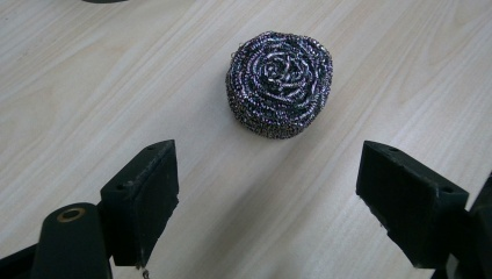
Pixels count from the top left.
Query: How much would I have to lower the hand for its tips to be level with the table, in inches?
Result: The drop is 1.7 inches.
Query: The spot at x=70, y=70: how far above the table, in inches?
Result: It's 0.0 inches up.
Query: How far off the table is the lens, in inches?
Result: It's 6.1 inches up.
